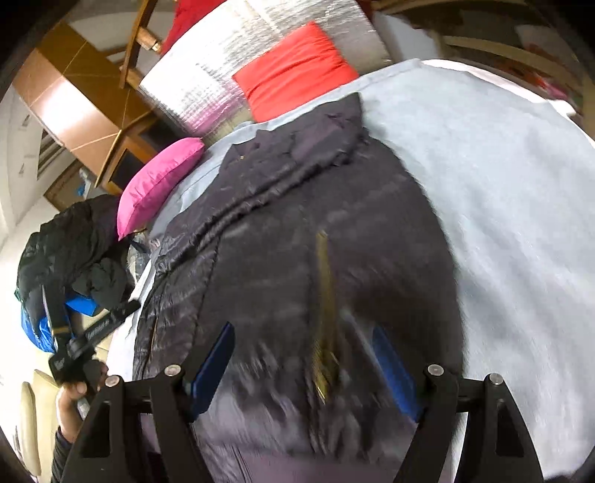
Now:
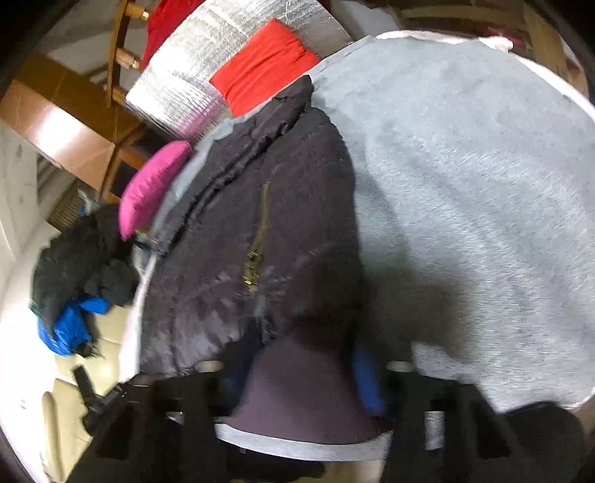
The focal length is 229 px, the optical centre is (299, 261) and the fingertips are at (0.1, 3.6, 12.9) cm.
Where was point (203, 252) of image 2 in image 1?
[225, 297]
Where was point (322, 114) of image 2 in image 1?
[390, 154]
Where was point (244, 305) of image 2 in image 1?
[312, 418]
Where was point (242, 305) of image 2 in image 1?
[310, 418]
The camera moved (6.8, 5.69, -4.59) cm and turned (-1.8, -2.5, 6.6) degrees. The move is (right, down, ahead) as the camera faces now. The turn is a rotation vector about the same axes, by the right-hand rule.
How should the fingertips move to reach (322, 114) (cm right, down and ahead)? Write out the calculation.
Match in image 1: (390, 154)
Lens distortion: too large to triangulate
Depth by eye ≈ 24.9 cm
Right of the camera ≈ 2.9 cm
Down from the camera ≈ -18.8 cm
Offset = (right, down, depth) - fingertips = (2.9, -18.8, 24.9) - (0.1, 3.6, 12.9) = (2.8, -22.4, 12.0) cm
Between the fingers? no
